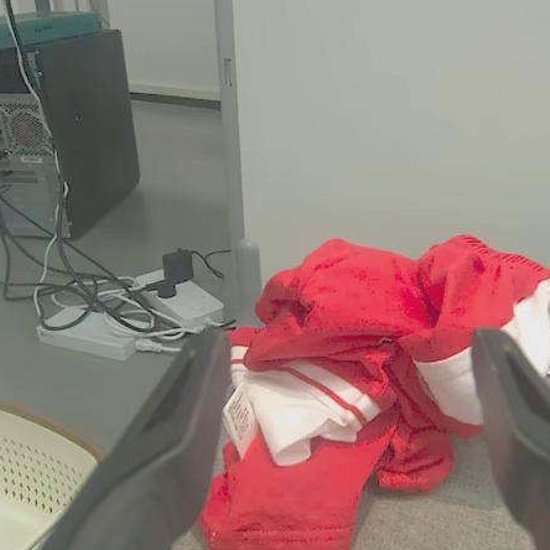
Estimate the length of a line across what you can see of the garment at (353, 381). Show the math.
Real size ≈ 14.0 cm
Edges: (264, 292), (447, 475)
Size in pixels = √((447 - 264)² + (475 - 292)²) = 259 px
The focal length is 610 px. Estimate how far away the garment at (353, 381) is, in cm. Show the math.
Distance = focal length × real size / size in pixels = 610 × 14.0 / 259 = 33.0 cm
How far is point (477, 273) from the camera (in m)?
0.33
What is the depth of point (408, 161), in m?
0.82
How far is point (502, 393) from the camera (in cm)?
8.7
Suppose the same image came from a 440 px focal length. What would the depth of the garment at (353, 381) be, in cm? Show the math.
Distance = focal length × real size / size in pixels = 440 × 14.0 / 259 = 23.8 cm
